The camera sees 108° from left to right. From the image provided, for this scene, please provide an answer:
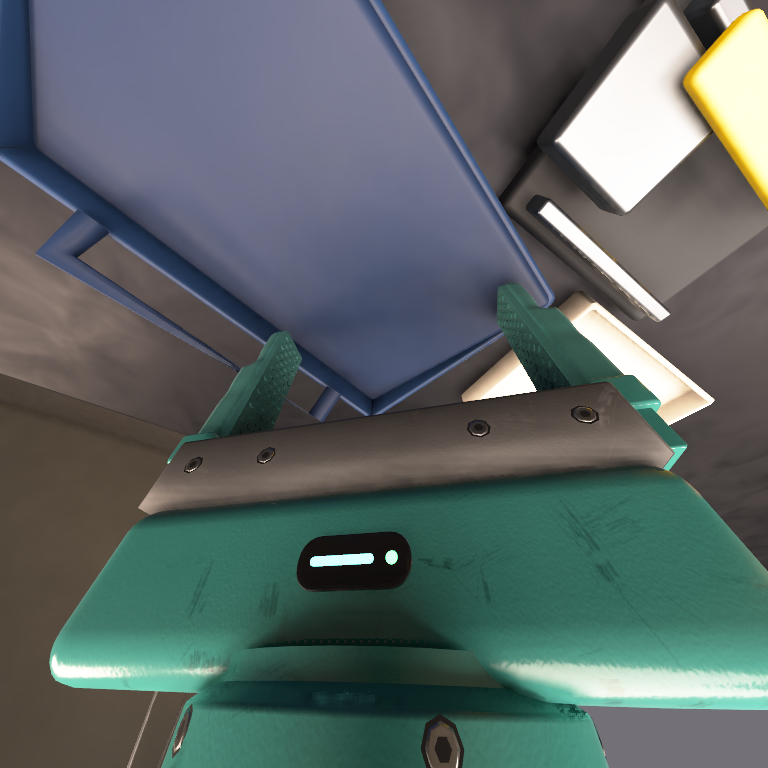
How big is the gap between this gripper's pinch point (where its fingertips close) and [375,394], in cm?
7.2

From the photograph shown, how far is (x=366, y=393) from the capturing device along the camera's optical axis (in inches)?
8.27

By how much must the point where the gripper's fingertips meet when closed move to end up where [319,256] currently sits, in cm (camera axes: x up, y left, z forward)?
(3.2, 3.5, -1.1)

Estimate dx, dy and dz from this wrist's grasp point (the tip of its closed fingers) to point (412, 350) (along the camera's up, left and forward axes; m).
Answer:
(-0.010, -0.015, 0.024)

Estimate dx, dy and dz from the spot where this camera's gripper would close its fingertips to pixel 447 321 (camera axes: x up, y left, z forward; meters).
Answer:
(0.004, -0.032, 0.005)

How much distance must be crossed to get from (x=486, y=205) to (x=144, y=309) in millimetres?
164

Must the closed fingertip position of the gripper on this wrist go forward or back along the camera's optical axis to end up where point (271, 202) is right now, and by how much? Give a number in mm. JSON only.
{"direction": "back", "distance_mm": 26}

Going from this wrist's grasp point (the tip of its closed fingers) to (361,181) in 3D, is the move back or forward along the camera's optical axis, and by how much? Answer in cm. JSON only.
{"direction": "back", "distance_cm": 3.7}

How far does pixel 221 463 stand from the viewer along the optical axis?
0.227 feet

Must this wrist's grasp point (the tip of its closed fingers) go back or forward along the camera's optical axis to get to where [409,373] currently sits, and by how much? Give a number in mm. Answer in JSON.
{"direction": "forward", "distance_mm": 39}

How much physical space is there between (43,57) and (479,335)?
207 millimetres

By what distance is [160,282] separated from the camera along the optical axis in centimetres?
19.6

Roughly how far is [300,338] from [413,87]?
0.422ft

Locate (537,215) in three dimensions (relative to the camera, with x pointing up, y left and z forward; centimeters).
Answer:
(8.2, -7.4, 13.4)

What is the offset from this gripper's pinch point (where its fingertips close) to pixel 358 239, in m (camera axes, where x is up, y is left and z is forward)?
(0.036, 0.015, -0.020)

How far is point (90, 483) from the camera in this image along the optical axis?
1537 mm

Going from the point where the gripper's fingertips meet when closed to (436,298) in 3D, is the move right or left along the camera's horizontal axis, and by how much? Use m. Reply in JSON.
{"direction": "right", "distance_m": 0.024}

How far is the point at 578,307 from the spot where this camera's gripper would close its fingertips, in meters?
0.13

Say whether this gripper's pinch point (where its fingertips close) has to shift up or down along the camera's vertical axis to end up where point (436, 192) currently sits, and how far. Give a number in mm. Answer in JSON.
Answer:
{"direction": "up", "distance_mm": 46}

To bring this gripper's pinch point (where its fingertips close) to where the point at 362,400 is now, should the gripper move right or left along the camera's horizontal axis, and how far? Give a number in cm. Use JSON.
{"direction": "left", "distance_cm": 1.9}
